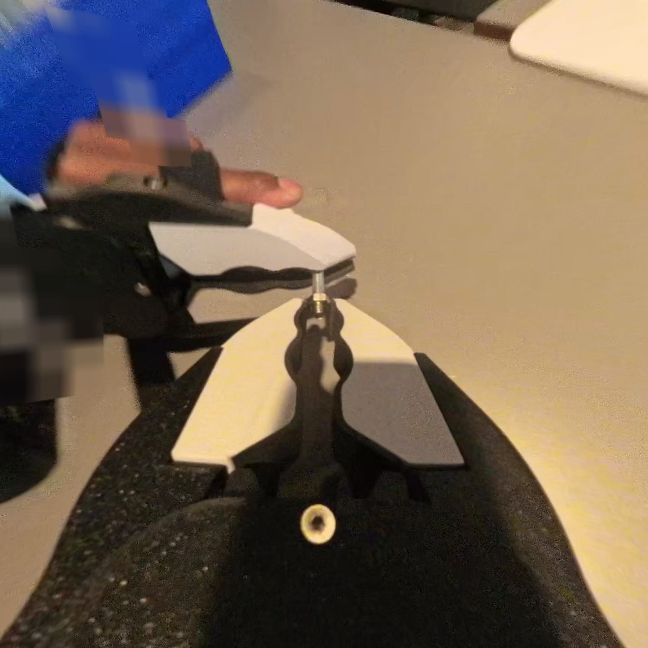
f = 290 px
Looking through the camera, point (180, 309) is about 15cm away.
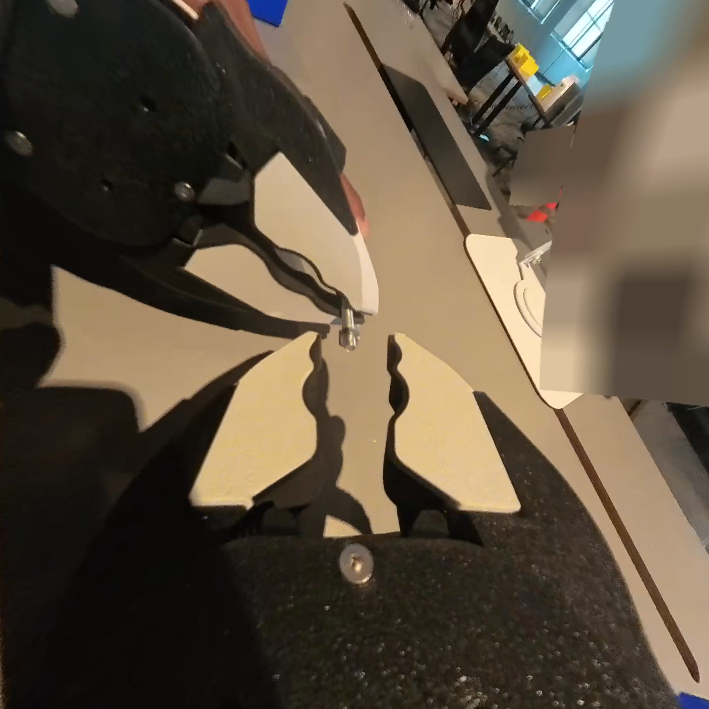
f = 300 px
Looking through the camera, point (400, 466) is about 7cm away.
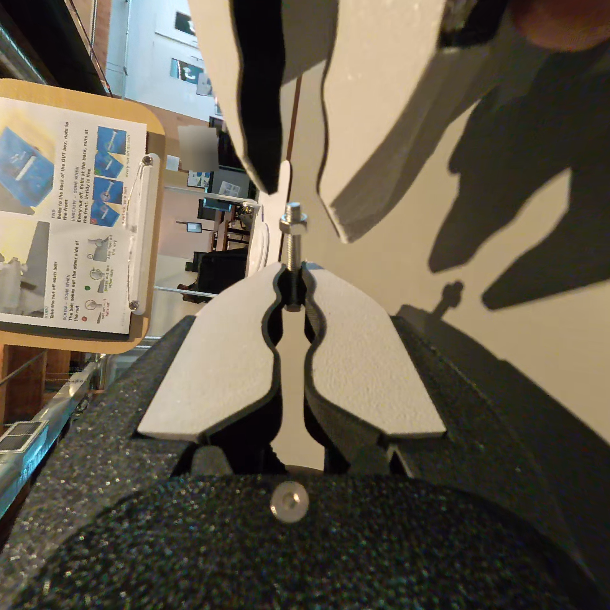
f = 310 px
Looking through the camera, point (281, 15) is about 8cm away.
